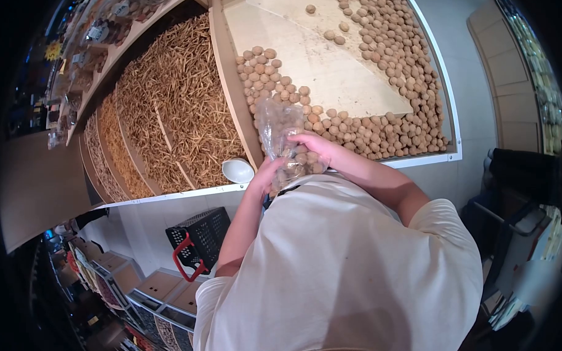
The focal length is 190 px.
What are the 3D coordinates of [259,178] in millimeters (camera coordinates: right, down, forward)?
(-59, 9, 510)

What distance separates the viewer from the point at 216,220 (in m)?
1.492

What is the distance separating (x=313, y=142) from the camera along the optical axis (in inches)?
18.94

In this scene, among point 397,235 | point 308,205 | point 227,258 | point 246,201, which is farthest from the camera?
point 246,201

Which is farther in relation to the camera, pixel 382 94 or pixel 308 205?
pixel 382 94

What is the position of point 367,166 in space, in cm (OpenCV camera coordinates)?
(20.9, -2.2, 42.5)

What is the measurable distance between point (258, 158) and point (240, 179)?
0.101m

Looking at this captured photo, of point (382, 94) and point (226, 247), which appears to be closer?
point (226, 247)

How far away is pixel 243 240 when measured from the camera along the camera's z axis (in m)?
0.442

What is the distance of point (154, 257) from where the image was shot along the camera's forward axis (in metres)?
2.093

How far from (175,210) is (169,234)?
27.28 inches

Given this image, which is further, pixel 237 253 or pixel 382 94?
pixel 382 94

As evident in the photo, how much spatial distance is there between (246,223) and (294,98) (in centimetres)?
39.0

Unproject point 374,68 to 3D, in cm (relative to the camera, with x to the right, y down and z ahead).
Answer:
(29.0, -34.2, 46.9)

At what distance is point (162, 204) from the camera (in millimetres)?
1953

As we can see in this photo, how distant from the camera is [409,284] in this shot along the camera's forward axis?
14.0 cm

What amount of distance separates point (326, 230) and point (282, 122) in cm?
37.8

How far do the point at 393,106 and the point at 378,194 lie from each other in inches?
13.02

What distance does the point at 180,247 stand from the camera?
3.137 feet

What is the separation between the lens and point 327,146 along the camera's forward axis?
47.5cm

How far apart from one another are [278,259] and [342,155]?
30.6 cm

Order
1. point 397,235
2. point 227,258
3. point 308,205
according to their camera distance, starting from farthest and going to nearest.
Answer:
point 227,258 → point 308,205 → point 397,235

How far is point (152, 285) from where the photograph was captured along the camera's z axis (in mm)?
1718
